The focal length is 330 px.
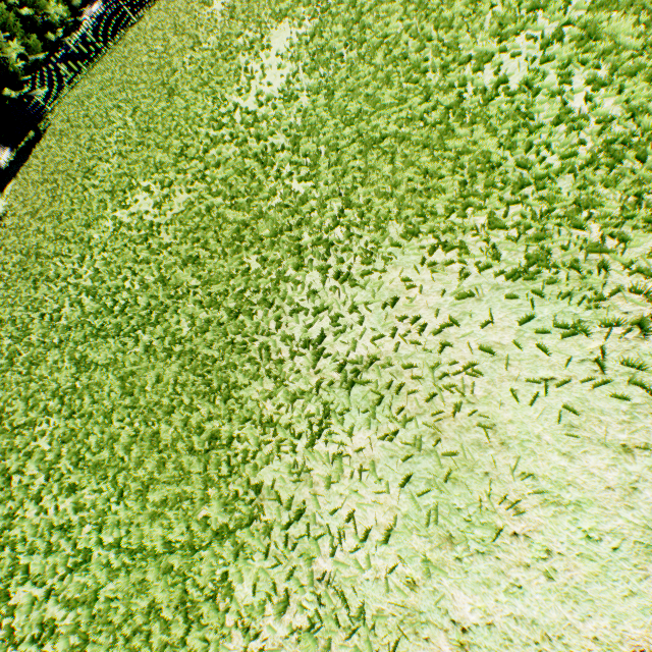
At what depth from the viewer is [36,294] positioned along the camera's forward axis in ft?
22.3

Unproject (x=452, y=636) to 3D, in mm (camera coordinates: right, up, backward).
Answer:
(662, -1620, -1702)

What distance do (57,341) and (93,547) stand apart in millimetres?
3806

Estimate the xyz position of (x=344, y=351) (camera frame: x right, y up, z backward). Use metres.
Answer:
(0.16, -0.22, -2.73)

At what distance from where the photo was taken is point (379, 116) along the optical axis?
152 inches

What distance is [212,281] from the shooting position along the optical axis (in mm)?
3971

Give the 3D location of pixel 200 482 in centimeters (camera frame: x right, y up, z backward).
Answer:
(-109, -136, -283)

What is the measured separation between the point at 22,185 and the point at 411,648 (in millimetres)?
18878

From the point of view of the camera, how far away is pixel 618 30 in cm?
271

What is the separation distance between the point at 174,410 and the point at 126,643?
1811 mm

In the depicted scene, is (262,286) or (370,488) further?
(262,286)

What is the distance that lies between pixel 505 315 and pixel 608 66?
232 cm

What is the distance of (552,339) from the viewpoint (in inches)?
80.7

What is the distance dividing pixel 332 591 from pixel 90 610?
237cm

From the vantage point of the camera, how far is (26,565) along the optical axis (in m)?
3.45

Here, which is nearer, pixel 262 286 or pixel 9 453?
pixel 262 286

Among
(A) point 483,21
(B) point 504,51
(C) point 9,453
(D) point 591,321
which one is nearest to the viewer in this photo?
(D) point 591,321

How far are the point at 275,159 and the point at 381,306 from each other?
3020 mm

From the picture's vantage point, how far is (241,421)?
2877mm

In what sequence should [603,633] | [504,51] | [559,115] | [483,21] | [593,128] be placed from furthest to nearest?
[483,21], [504,51], [559,115], [593,128], [603,633]

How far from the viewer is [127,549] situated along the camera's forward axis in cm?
287

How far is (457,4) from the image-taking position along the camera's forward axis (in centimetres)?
394

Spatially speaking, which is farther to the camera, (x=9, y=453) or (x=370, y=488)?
(x=9, y=453)
